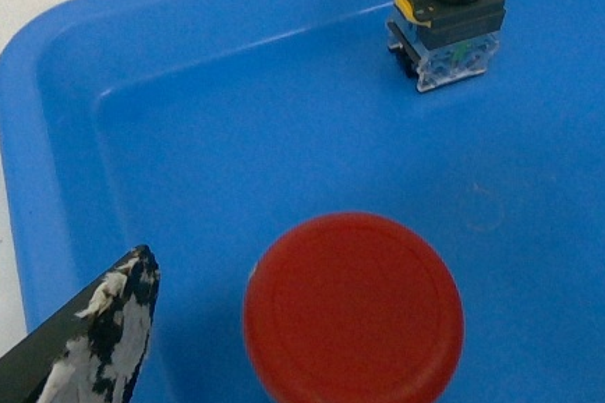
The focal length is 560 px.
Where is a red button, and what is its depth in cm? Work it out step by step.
Position in the image: (354, 320)
Edge pixels: (263, 386), (447, 271)
Apparent size = sqrt((447 - 263)**2 + (386 - 271)**2) = 217 px
Physical size ~ 3.7 cm
Distance = focal length * physical size / apparent size = 560 * 3.7 / 217 = 9.5 cm
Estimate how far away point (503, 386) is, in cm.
15.9
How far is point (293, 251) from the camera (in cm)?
10.0
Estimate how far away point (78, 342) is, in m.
0.071
